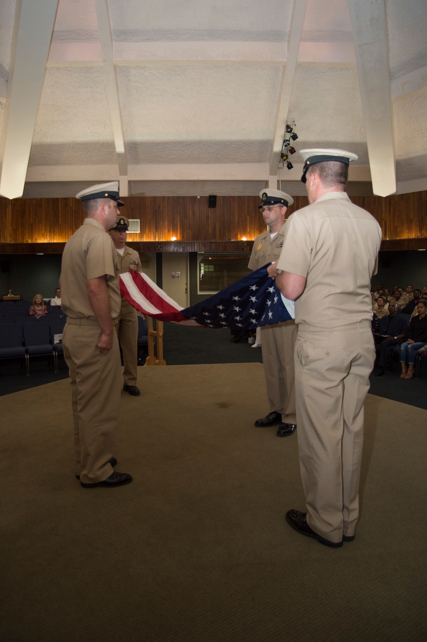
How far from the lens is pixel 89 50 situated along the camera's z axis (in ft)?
36.2

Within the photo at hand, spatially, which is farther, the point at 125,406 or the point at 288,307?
the point at 125,406

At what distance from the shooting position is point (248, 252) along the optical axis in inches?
600

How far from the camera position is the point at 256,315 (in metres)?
3.43

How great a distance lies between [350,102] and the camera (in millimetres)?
12562

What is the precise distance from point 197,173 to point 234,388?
11.3 metres

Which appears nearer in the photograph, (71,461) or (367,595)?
(367,595)

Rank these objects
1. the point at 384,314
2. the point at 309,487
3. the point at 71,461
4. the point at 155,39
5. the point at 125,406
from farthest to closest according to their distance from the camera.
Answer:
the point at 155,39, the point at 384,314, the point at 125,406, the point at 71,461, the point at 309,487

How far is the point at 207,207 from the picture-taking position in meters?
15.3

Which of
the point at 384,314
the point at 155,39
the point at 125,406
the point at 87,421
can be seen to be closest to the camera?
the point at 87,421

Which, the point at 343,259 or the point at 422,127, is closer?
the point at 343,259

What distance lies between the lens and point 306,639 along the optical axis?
1509mm

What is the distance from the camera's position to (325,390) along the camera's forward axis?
191 cm

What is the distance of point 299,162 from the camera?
14.7 meters

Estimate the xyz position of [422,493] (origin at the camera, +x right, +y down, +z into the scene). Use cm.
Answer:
(126, 104, 256)

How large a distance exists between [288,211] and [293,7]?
578cm

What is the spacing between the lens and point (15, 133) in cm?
1188

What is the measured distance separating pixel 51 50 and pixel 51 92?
120cm

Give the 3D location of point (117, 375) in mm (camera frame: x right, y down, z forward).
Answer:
(-613, 347, 2719)

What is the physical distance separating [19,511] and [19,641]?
97 centimetres

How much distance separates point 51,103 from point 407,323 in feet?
37.4

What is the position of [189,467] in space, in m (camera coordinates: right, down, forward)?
(-0.17, 1.02, 2.96)

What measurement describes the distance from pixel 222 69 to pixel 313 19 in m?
2.58
